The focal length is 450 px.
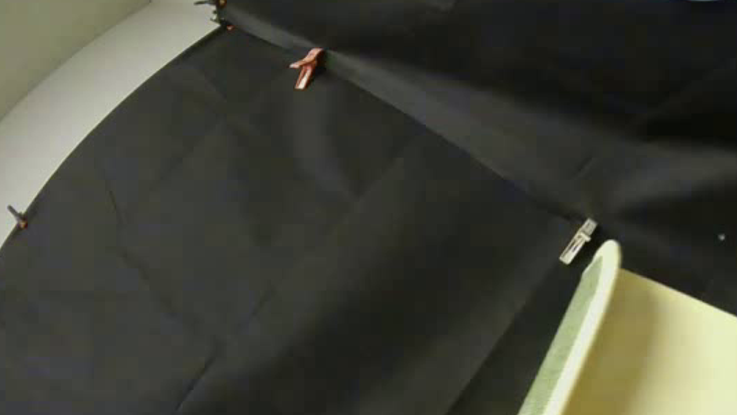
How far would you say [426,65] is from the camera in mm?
906

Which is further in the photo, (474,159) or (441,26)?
(474,159)

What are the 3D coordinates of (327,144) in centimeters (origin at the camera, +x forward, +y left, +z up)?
(97.0, 9.2, 15.6)

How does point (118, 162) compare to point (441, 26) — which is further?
point (118, 162)

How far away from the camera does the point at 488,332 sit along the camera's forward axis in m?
0.716

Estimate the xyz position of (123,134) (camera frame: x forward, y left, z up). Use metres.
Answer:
(1.103, 0.674, 0.270)

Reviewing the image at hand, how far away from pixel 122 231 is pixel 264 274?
401mm

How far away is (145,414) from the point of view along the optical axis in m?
0.706

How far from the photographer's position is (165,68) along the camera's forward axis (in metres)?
1.232

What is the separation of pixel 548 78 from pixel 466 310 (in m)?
0.491

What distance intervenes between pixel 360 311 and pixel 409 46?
23.93 inches

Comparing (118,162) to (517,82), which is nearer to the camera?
(517,82)

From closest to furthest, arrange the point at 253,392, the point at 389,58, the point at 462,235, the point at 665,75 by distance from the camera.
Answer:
the point at 665,75, the point at 253,392, the point at 462,235, the point at 389,58

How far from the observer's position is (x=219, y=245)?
2.867 feet

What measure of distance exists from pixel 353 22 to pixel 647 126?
0.648m

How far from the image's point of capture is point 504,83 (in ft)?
2.640

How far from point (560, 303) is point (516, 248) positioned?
143mm

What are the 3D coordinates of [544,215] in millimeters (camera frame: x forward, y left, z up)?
(828, -333, -8)

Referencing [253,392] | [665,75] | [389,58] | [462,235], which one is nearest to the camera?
[665,75]

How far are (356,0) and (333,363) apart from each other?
31.94 inches

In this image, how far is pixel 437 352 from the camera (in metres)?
0.707

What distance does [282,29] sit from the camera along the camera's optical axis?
112.2cm

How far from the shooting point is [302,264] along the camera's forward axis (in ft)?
2.703
